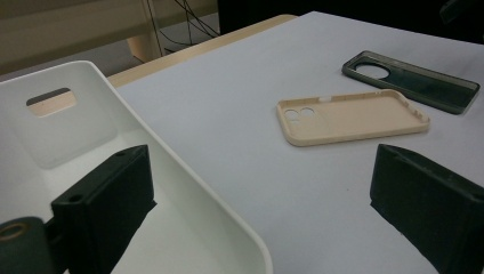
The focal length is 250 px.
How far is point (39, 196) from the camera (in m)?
0.24
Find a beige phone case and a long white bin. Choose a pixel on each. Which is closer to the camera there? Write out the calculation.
Beige phone case: at (359, 117), depth ≈ 31.2 cm
Long white bin: at (194, 238), depth ≈ 20.2 cm
Depths: 20.2 < 31.2
Closer to the camera: long white bin
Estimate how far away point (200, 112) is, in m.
0.34
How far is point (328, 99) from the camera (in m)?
0.34
